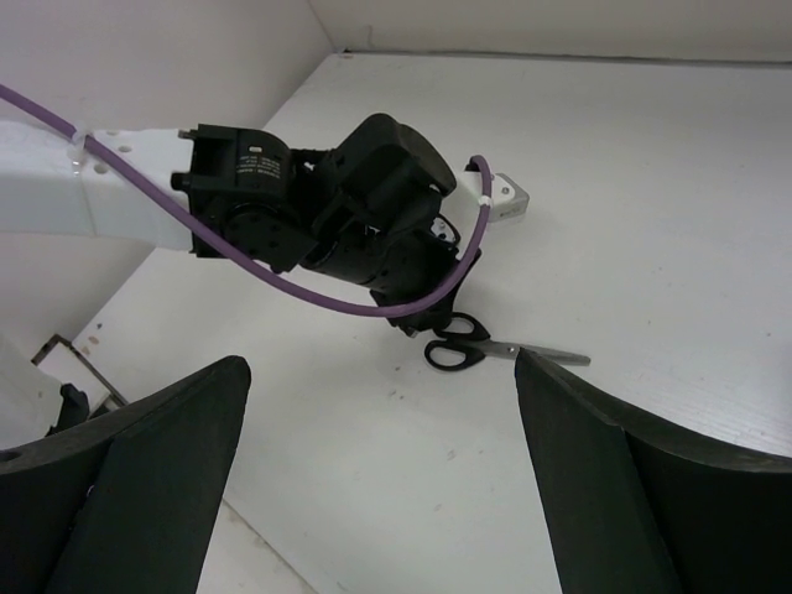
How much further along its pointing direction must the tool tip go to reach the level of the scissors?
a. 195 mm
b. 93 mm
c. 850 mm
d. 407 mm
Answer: a
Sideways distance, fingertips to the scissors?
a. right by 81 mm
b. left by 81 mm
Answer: a
